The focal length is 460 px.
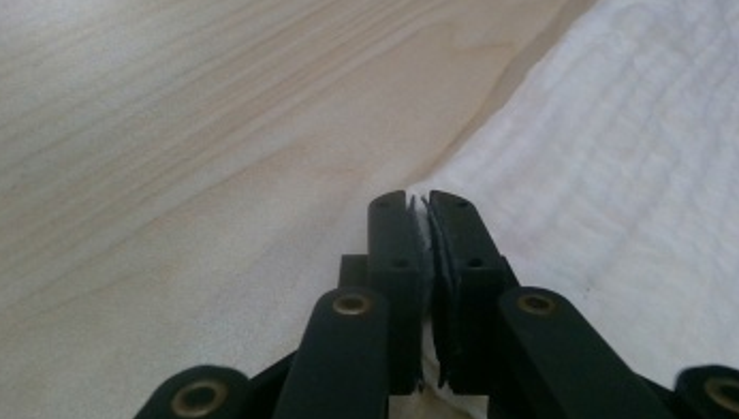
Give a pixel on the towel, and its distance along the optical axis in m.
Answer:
[669,159], 0.142 m

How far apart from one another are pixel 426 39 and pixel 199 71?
7.4 cm

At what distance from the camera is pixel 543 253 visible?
0.10 metres

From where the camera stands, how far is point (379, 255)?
0.260 feet

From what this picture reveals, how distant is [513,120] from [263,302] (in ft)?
0.29

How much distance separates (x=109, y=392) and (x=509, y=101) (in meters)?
0.13

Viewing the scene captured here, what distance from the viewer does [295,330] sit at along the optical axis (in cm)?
10.1

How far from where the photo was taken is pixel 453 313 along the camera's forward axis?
7.6 centimetres

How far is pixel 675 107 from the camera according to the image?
15.4 centimetres

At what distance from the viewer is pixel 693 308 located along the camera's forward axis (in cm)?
12.2

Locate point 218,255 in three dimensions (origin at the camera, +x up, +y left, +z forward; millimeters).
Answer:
(-10, 34, 106)

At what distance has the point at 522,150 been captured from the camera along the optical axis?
0.12m

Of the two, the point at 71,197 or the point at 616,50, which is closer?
the point at 71,197

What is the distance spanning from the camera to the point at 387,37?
15.1 cm

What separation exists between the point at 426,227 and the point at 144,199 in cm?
6.6

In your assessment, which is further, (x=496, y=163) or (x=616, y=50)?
(x=616, y=50)

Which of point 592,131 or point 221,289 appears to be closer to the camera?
point 221,289

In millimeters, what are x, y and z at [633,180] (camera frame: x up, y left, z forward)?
(8, -72, 124)
